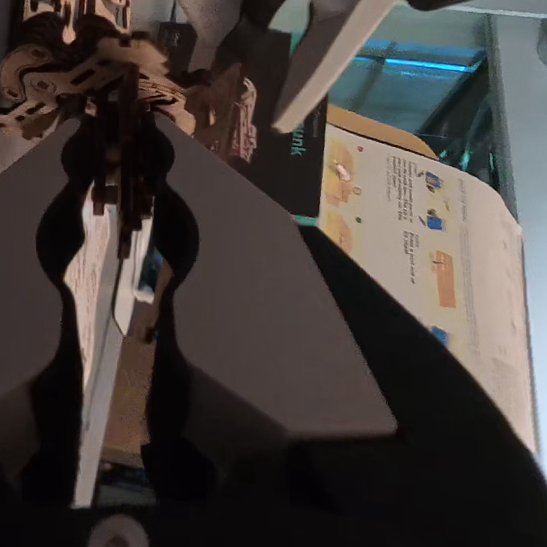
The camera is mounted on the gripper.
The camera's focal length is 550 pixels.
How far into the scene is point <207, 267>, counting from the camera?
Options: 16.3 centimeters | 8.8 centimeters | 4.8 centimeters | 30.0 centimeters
8.8 centimeters
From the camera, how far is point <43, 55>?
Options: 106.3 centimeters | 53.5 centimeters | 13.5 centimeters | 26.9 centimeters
13.5 centimeters
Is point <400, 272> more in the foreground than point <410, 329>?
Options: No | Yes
No
